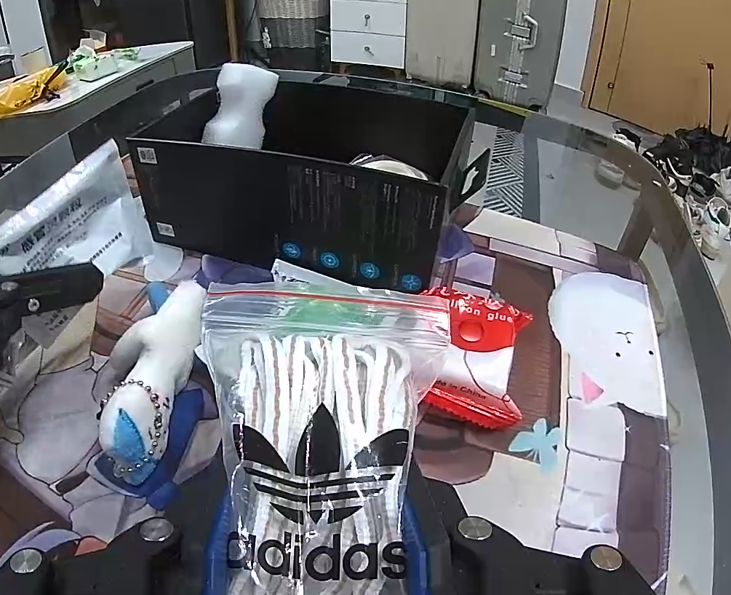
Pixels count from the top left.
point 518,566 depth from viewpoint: 7 centimetres.
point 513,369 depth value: 21 centimetres.
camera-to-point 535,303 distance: 24 centimetres.
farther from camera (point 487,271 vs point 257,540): Point 487,271.
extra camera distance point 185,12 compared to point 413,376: 166 centimetres.
